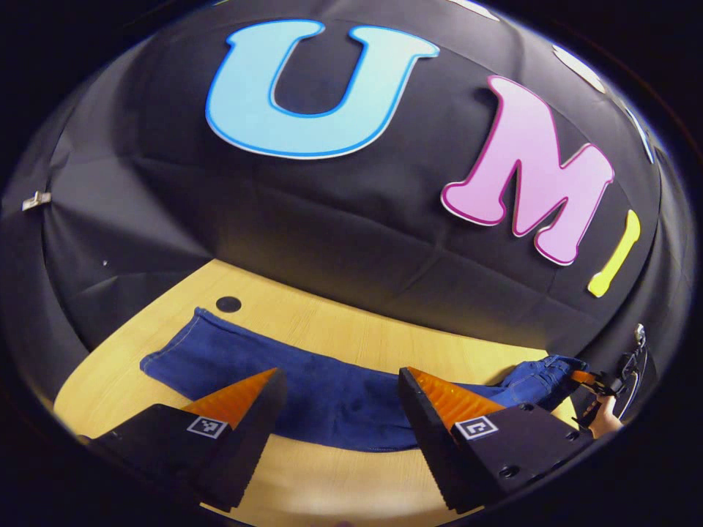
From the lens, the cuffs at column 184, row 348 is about 292 millimeters away.
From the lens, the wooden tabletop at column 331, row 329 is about 459 millimeters away.
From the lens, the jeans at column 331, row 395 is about 307 millimeters away.
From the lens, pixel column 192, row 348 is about 299 millimeters away.
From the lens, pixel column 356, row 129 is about 263 millimeters away.
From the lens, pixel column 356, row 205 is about 344 millimeters away.
